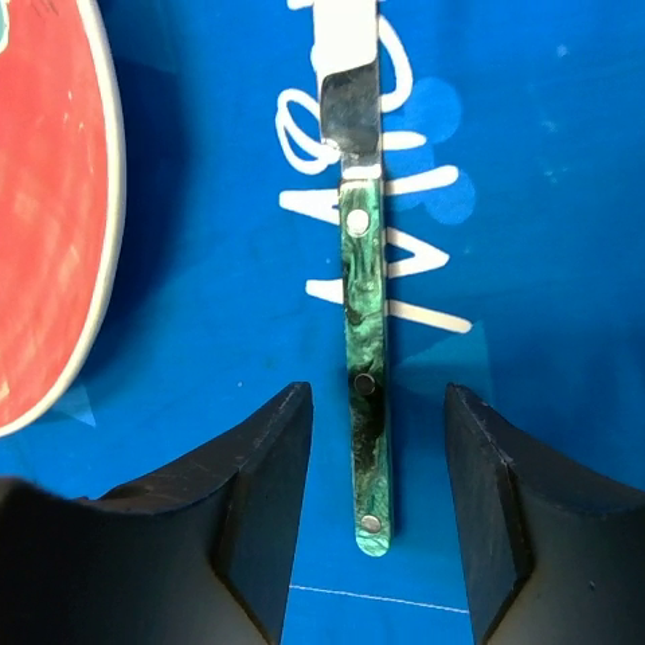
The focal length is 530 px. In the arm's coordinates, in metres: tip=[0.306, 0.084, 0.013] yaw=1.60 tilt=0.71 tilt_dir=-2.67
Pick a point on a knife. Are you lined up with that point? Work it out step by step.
Knife: pixel (364, 337)
Where the gripper would land if lowered vertically: (377, 392)
Error right in the picture ≈ -0.004 m
Error up in the picture ≈ 0.015 m
Picture right, in the arm's axes = (cos(yaw), sin(yaw)) = (cos(1.60), sin(1.60)) = (-0.029, 1.000)
Picture up, in the arm's axes = (-sin(yaw), cos(yaw)) = (-1.000, -0.029)
Move = error right × picture right + error up × picture up = -0.004 × (-0.029, 1.000) + 0.015 × (-1.000, -0.029) = (-0.015, -0.004) m
New position = tip + move = (0.306, 0.084) + (-0.015, -0.004) = (0.291, 0.080) m
Distance to move = √((-0.015)² + (-0.004)²) = 0.016 m
Lined up (within 0.02 m)? 0.016 < 0.02, so yes
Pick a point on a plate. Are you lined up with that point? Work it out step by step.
Plate: pixel (18, 217)
Where the gripper would land if lowered vertically: (377, 392)
Error right in the picture ≈ -0.132 m
Error up in the picture ≈ 0.049 m
Picture right, in the arm's axes = (cos(yaw), sin(yaw)) = (cos(1.60), sin(1.60)) = (-0.029, 1.000)
Picture up, in the arm's axes = (-sin(yaw), cos(yaw)) = (-1.000, -0.029)
Move = error right × picture right + error up × picture up = -0.132 × (-0.029, 1.000) + 0.049 × (-1.000, -0.029) = (-0.045, -0.133) m
New position = tip + move = (0.306, 0.084) + (-0.045, -0.133) = (0.261, -0.049) m
Distance to move = √((-0.045)² + (-0.133)²) = 0.140 m
Lined up (within 0.02 m)? 0.140 ≥ 0.02, so no
